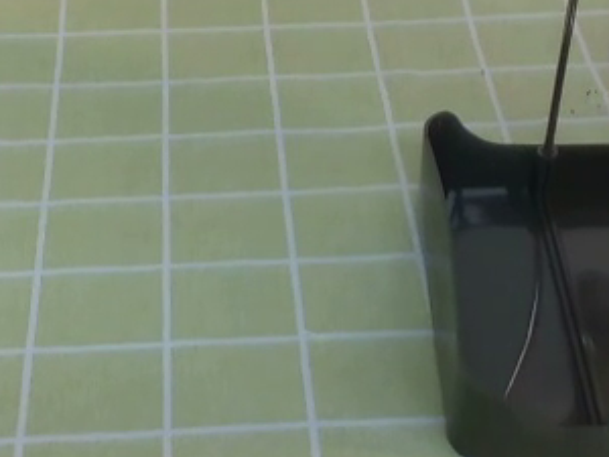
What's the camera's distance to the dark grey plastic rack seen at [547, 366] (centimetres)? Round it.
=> Approximately 43 centimetres
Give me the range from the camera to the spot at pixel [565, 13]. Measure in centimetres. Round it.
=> Approximately 60 centimetres
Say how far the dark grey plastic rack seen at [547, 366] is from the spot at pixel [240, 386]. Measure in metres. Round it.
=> Approximately 0.11 metres
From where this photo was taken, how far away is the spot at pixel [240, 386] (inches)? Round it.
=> Approximately 17 inches
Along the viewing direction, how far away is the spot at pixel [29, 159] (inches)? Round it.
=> Approximately 20 inches
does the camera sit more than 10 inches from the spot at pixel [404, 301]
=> Yes
